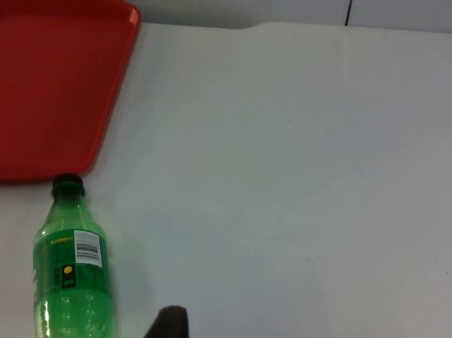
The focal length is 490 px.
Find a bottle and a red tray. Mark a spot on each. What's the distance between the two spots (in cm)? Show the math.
Bottle: pixel (72, 289), depth ≈ 37.3 cm
Red tray: pixel (40, 64), depth ≈ 64.8 cm
Offset in the image plane ≈ 27.7 cm
Depth offset = 64.8 - 37.3 = 27.5 cm
Distance = √(offset in the image plane² + depth offset²) = √(27.7² + 27.5²) = 39.0 cm
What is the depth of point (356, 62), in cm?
64.6
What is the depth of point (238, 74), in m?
0.635
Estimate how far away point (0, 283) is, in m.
0.443
